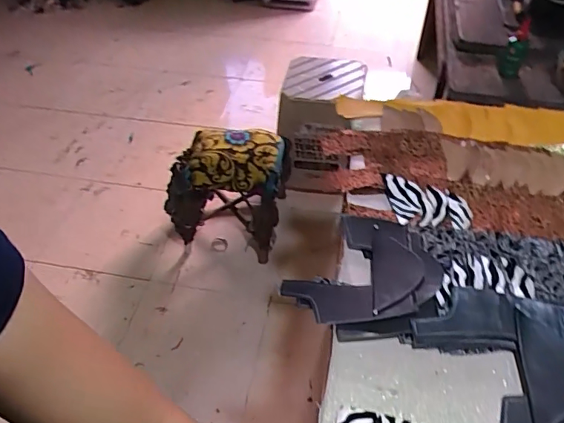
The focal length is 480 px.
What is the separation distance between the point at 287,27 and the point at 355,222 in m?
2.269

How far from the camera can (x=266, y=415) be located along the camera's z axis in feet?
4.287

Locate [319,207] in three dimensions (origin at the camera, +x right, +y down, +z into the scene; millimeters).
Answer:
(144, -16, 1852)

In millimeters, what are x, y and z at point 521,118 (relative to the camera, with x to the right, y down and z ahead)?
(463, -180, 935)

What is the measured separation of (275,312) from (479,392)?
995 millimetres

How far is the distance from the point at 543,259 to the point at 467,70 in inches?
21.15

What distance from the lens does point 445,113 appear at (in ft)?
3.057

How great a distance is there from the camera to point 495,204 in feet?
2.492

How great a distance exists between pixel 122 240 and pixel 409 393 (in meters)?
1.409

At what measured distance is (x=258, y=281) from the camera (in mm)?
1616

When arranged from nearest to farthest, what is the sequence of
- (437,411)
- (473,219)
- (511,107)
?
(437,411) → (473,219) → (511,107)

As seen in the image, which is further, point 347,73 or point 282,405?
point 347,73

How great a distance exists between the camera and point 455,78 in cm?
105.6

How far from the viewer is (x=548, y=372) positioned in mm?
561

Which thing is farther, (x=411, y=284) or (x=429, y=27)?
(x=429, y=27)

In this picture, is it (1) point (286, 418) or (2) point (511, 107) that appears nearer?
(2) point (511, 107)

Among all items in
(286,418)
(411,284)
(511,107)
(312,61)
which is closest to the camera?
(411,284)

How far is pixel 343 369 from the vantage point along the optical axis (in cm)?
58.6

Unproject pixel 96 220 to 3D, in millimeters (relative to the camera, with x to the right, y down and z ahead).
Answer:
(-721, 33, 1875)

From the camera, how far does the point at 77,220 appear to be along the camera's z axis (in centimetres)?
187.9

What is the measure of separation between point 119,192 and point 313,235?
802 mm

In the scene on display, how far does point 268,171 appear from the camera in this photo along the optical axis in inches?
56.47

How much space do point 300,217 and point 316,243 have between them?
4.67 inches
